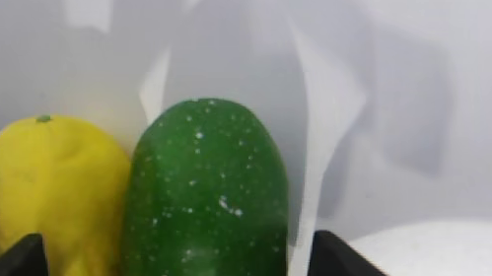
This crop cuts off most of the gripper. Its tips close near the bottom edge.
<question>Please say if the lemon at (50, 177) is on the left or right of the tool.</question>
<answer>Left.</answer>
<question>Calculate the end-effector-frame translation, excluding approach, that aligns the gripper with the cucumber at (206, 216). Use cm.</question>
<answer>Right 1 centimetre / up 2 centimetres.</answer>
